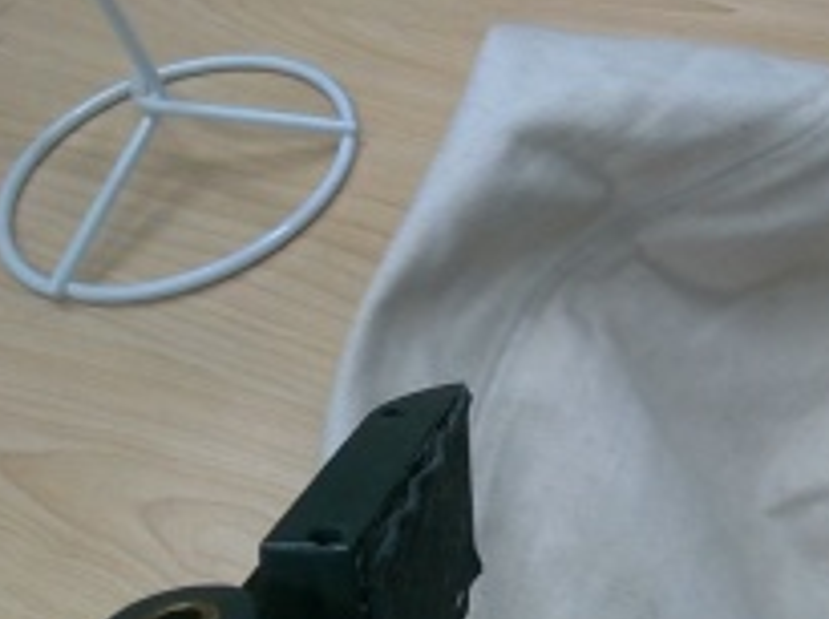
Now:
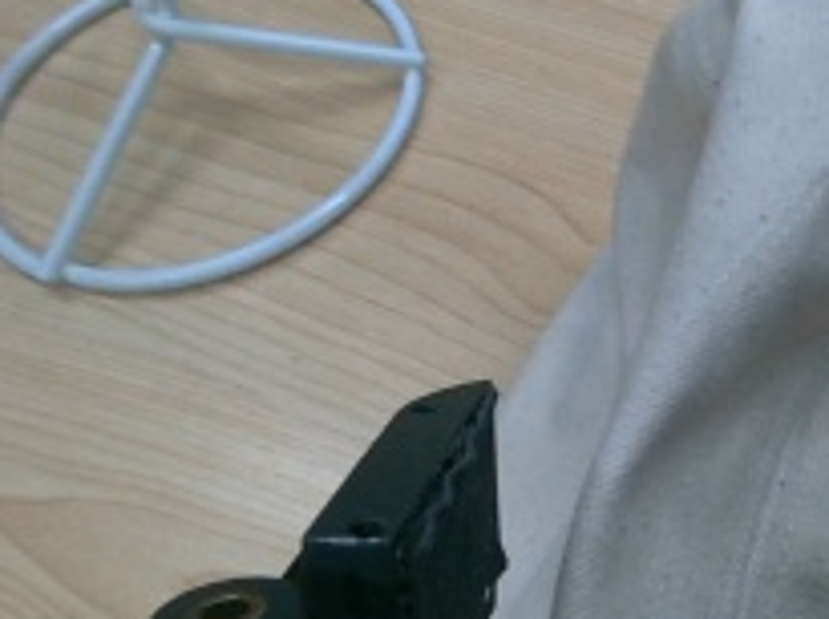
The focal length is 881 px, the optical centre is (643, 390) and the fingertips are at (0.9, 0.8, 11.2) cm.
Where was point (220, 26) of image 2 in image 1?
[198, 105]
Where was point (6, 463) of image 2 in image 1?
[12, 427]
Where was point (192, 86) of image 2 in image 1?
[175, 154]
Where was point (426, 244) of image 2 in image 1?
[349, 262]
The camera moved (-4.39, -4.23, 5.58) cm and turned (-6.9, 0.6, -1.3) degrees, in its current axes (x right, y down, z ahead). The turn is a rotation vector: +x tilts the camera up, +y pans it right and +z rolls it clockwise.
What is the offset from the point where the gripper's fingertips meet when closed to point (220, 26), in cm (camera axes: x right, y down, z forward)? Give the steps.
In image 1: (198, 105)
Lens distortion: small
Without the rotation = (198, 105) rotated by (6.9, -0.6, 1.3) degrees = (172, -30)
Parallax in y = -30 - 26 = -56 px
Pixels from centre = -30 - 390 = -420 px
Depth = (focal length * move down - pixels from centre * move ahead) / parallax = (881 * (-4.23) - (-420) * 5.58) / (-56) = (-3726.63 - (-2343.6)) / (-56) = -1383.03 / (-56) = 24.7 cm
Right of the camera ≈ -12.0 cm
Down from the camera ≈ -10.4 cm
From the fingertips = (right, down, depth) - fingertips = (-12.0, -10.4, 24.7) - (0.9, 0.8, 11.2) = (-12.9, -11.2, 13.5) cm
Is that point where the fingertips would close? no
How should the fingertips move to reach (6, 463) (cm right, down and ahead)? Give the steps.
In image 1: (12, 427)
Lens distortion: small
Without the rotation = (12, 427) rotated by (6.9, -0.6, 1.3) degrees = (-4, 306)
Parallax in y = 306 - 463 = -157 px
Pixels from centre = 306 - 390 = -84 px
Depth = (focal length * move down - pixels from centre * move ahead) / parallax = (881 * (-4.23) - (-84) * 5.58) / (-157) = (-3726.63 - (-468.72)) / (-157) = -3257.91 / (-157) = 20.8 cm
Right of the camera ≈ -15.2 cm
Down from the camera ≈ 1.7 cm
From the fingertips = (right, down, depth) - fingertips = (-15.2, 1.7, 20.8) - (0.9, 0.8, 11.2) = (-16.1, 0.9, 9.6) cm
Is that point where the fingertips would close? no
